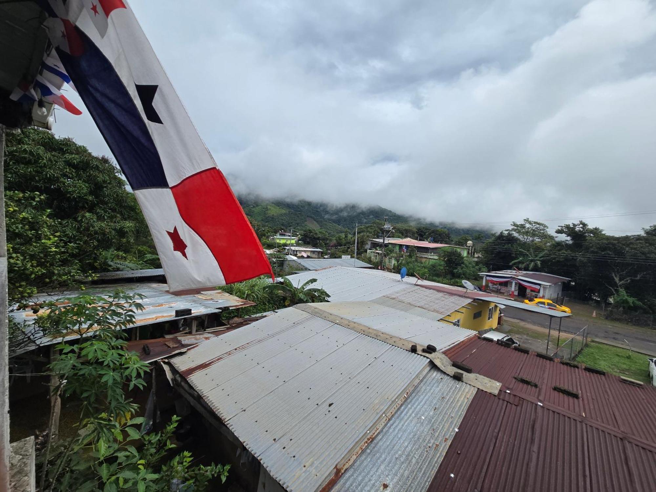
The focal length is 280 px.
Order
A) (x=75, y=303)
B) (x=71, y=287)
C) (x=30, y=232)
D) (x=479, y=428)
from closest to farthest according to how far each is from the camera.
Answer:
(x=75, y=303)
(x=479, y=428)
(x=30, y=232)
(x=71, y=287)

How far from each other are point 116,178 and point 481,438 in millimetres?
14207

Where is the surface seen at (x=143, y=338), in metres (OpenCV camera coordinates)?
(-5.59, 2.82, 8.37)

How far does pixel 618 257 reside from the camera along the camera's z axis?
2717cm

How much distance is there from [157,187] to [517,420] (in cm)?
474

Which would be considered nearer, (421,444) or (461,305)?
(421,444)

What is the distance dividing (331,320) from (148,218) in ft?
14.5

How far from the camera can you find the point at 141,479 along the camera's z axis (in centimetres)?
209

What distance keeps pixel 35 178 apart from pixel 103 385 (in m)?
10.4

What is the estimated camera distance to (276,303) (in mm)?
11852

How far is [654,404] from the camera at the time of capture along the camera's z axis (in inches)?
153

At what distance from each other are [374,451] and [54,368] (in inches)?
122

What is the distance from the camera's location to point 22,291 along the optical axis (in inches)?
198

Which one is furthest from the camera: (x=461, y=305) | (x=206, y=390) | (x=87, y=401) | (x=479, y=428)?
(x=461, y=305)

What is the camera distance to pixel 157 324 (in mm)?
8734

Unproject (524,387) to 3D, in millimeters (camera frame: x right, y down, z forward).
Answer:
(2881, 2077, 4055)

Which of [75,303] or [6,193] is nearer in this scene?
[75,303]

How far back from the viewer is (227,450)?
5.36m

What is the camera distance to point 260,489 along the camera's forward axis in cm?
359

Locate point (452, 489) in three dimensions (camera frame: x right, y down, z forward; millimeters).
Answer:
(1206, 2369, 2684)

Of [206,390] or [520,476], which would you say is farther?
[206,390]

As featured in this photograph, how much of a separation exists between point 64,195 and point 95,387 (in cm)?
1050

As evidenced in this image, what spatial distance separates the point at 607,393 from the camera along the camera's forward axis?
412 centimetres
